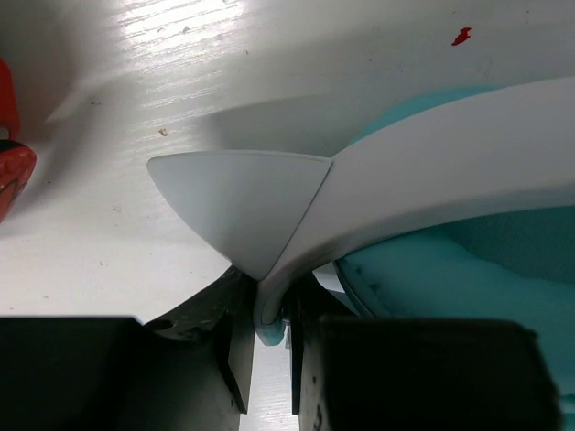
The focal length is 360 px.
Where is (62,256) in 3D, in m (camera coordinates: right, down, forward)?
(-0.100, 0.018, 0.159)

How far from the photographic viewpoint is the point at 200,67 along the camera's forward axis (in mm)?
114

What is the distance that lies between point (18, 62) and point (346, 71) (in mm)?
104

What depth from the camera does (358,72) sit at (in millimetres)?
115

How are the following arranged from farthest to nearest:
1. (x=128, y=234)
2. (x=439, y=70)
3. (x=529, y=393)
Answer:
(x=128, y=234)
(x=439, y=70)
(x=529, y=393)

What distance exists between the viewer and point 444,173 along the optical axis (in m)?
0.075

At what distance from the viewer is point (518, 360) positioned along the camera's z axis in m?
0.032

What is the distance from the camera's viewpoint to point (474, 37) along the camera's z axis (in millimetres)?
110

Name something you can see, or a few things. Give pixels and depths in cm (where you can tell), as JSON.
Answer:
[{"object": "teal cup", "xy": [434, 281], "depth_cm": 9.0}, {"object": "white band", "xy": [434, 171]}]

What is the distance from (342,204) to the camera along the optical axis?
90 mm

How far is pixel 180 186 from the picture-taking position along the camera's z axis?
0.111 meters

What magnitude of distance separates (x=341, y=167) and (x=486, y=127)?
0.034 m

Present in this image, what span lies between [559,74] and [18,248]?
0.219 metres

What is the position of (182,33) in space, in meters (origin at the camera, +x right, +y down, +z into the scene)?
(-0.032, -0.055, 0.109)

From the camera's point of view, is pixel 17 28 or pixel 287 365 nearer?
pixel 17 28

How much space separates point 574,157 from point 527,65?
65 mm

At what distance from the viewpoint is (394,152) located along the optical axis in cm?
8.4
